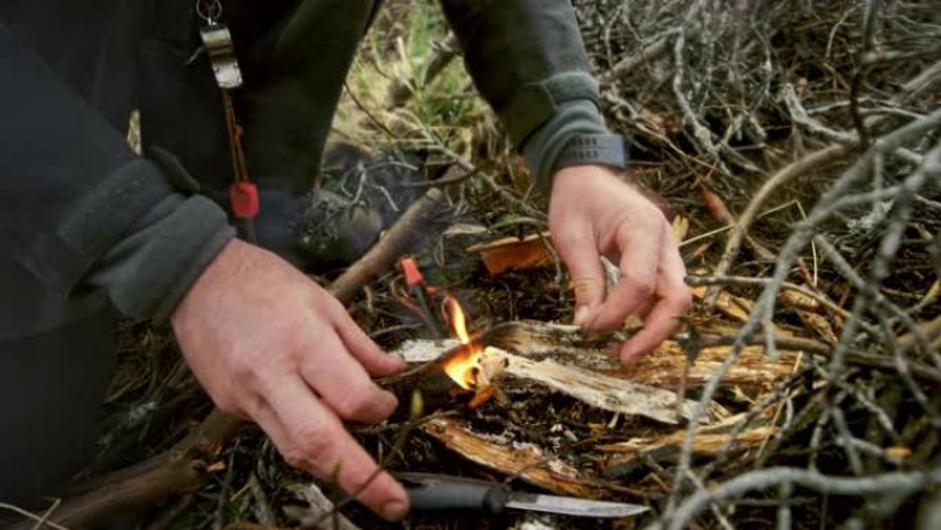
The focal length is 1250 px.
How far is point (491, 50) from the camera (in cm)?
116.8
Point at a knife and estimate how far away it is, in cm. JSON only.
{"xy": [500, 497], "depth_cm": 87.0}
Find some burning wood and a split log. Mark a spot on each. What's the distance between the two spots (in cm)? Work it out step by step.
Burning wood: at (549, 371), depth ≈ 98.2 cm
Split log: at (601, 362), depth ≈ 100.2 cm
Difference across the image ≈ 4.4 cm
Depth difference = 100.2 − 98.2 = 2.0 cm
Total distance = √(difference across the image² + depth difference²) = √(4.4² + 2.0²) = 4.8 cm
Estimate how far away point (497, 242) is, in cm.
115.8
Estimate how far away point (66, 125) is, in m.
0.89
